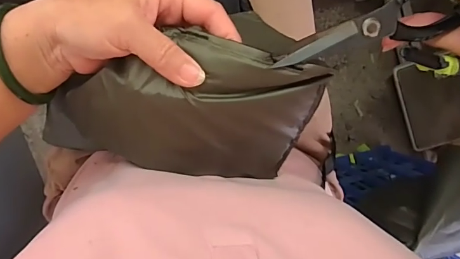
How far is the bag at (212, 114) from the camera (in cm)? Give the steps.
Edges: (57, 90), (319, 105)
Physical span ≈ 19.6 cm
Span in pixels = √((319 - 57)² + (105 - 90)²) = 262 px
Focal length ≈ 390 px
Distance = focal length × physical span / span in pixels = 390 × 19.6 / 262 = 29.2 cm
